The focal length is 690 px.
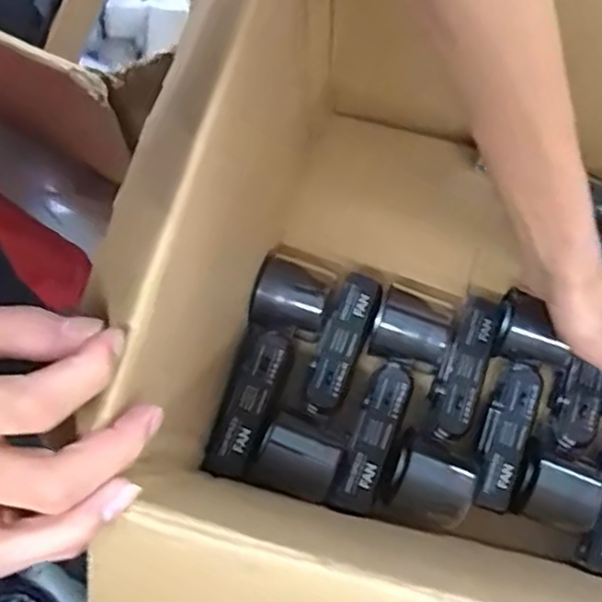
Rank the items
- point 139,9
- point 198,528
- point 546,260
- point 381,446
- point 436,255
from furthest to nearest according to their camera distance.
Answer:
point 139,9 → point 436,255 → point 381,446 → point 546,260 → point 198,528

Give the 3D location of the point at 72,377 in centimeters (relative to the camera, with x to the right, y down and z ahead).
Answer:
(-8.0, 2.7, 24.8)

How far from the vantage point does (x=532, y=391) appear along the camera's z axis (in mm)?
499

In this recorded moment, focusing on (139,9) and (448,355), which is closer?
(448,355)

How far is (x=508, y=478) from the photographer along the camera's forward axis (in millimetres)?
489

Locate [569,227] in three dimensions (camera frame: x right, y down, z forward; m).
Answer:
(0.147, -0.040, 0.369)

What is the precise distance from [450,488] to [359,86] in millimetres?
322

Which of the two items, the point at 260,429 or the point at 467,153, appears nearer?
the point at 260,429

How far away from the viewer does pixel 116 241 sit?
16.89 inches

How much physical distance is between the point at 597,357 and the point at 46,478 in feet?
1.10

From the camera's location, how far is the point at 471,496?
0.49 metres

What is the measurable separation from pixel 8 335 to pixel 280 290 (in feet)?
0.83

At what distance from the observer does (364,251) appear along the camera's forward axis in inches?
22.44

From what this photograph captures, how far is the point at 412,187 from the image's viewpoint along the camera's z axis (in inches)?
22.94

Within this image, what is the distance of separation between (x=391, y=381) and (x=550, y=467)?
0.424 feet

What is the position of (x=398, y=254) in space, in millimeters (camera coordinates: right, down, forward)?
(81, -39, 569)

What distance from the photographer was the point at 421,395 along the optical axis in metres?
0.54

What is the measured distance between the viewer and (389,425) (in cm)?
49.0

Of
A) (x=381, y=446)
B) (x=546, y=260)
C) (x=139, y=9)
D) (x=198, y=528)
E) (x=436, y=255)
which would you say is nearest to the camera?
(x=198, y=528)

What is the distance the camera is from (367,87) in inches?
21.94

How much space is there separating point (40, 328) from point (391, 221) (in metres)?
0.35

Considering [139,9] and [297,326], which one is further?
[139,9]

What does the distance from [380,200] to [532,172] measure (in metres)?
0.23
